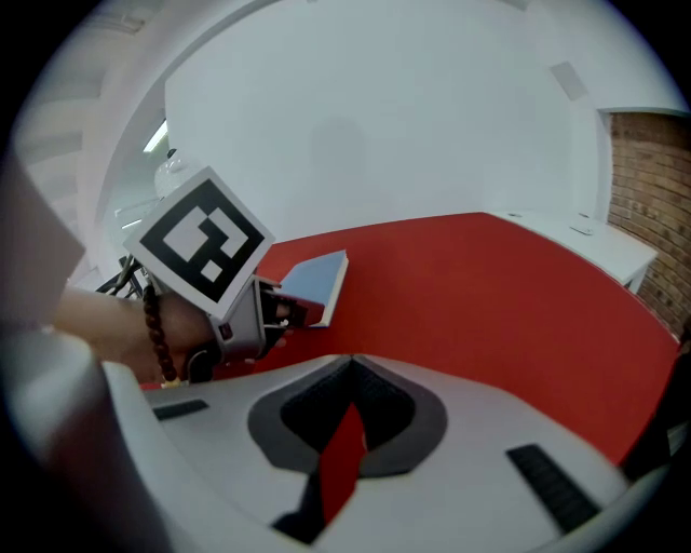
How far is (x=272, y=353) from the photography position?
197 millimetres

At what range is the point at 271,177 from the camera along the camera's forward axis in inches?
24.74

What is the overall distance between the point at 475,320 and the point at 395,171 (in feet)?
2.036

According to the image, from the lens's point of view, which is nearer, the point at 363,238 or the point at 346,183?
the point at 363,238

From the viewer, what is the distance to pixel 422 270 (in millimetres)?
296

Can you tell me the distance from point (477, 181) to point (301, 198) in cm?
77.4

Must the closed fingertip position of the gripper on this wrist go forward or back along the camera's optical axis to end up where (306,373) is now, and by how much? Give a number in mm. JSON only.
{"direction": "back", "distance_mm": 34}

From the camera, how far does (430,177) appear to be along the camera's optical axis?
1.857 ft

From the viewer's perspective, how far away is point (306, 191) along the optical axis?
652 millimetres

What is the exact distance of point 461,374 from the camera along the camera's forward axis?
0.409 feet

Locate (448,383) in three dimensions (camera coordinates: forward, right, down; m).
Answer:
(0.056, 0.043, 0.047)

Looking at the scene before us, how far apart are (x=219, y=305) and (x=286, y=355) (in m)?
0.137

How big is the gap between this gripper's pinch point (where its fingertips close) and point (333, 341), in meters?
0.098

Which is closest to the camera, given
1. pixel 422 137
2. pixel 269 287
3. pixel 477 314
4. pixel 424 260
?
pixel 269 287

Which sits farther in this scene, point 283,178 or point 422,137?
point 283,178

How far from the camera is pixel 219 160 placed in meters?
0.586

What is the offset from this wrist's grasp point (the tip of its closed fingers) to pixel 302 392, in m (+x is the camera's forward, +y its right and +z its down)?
(-0.049, -0.012, -0.004)

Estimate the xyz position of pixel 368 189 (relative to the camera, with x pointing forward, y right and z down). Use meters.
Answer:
(0.623, 0.085, -0.350)

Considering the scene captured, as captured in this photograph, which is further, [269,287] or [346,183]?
[346,183]

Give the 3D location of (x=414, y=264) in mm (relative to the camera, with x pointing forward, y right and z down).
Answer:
(325, 138, -22)

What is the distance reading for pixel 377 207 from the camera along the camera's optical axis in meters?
0.657

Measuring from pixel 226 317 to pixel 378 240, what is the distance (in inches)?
18.16

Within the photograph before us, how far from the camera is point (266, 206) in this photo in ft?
2.293

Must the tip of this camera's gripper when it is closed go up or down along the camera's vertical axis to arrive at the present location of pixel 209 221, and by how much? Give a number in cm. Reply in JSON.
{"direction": "up", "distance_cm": 8.6}

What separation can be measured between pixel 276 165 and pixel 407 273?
2.305ft

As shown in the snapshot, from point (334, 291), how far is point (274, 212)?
627mm

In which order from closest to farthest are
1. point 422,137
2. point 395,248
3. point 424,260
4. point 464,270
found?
point 464,270 → point 424,260 → point 395,248 → point 422,137
